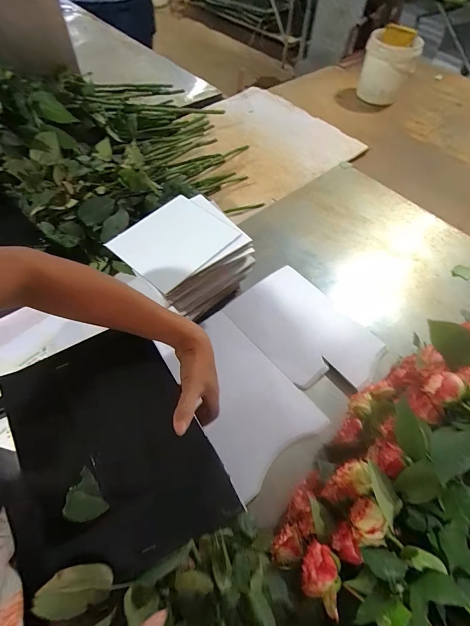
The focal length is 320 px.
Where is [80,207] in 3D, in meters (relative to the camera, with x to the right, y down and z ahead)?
(-0.301, -0.204, 0.621)

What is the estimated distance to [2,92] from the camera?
25.11 inches

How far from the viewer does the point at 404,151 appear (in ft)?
3.240

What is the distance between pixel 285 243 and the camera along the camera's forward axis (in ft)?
2.459

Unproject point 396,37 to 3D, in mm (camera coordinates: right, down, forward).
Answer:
(534, -908, 1057)

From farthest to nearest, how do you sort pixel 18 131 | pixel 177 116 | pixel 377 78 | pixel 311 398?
pixel 377 78 > pixel 177 116 > pixel 18 131 > pixel 311 398

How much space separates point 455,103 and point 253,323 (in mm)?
1251

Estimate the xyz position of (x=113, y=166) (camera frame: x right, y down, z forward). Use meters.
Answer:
(-0.263, -0.318, 0.697)

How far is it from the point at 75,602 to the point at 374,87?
151.4 cm

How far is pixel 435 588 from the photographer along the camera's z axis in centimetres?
28.6

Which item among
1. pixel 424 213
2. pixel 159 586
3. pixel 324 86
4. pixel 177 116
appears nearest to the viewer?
pixel 159 586

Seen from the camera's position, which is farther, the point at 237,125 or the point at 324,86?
the point at 324,86

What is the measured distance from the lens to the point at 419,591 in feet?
0.934

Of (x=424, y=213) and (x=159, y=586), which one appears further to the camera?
(x=424, y=213)

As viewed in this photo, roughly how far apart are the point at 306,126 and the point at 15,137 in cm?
85.3

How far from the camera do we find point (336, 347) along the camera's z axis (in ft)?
1.953

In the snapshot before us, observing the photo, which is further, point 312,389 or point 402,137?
point 402,137

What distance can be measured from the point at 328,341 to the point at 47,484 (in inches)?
18.86

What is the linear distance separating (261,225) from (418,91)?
930mm

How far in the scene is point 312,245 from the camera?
0.752 m

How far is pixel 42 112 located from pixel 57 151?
75 millimetres

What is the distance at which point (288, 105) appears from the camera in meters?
1.130

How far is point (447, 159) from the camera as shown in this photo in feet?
3.262
